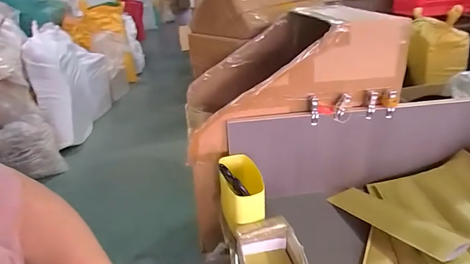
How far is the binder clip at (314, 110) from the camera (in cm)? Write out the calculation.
Edge pixels: (313, 95), (314, 125)
Physical span ≈ 6.6 cm
Span in the image = sqrt((314 - 313)^2 + (125 - 95)^2) = 30 px
Focal length ≈ 330 px
Distance from the camera = focal length * physical span / span in the image = 330 * 6.6 / 30 = 72.6 cm
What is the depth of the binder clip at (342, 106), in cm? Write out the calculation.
Edge pixels: (345, 93), (340, 123)
Physical span ≈ 6.4 cm
Span in the image = sqrt((345 - 340)^2 + (123 - 93)^2) = 30 px
Distance from the camera = focal length * physical span / span in the image = 330 * 6.4 / 30 = 70.4 cm
